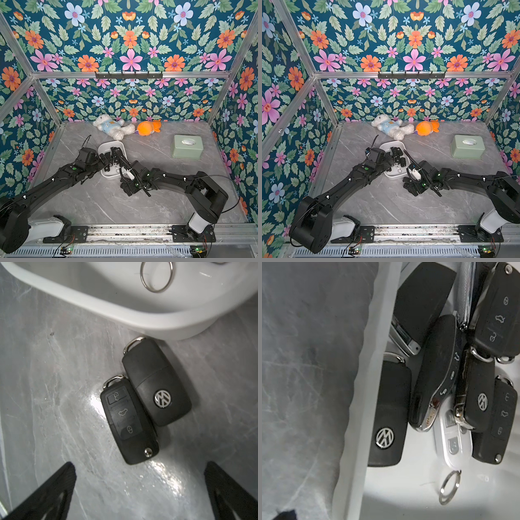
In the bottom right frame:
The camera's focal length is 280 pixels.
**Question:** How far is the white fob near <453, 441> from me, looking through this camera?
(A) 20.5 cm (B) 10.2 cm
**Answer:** (A)

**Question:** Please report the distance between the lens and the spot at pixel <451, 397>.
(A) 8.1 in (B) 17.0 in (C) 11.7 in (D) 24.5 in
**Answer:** (A)

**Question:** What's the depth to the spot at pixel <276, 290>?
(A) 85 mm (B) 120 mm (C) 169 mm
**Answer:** (C)

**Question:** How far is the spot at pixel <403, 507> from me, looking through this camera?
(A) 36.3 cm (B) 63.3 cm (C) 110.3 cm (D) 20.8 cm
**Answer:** (D)

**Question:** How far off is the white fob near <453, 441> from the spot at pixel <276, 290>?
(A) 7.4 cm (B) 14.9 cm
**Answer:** (B)

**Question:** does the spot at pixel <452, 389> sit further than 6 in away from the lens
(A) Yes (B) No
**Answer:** (A)

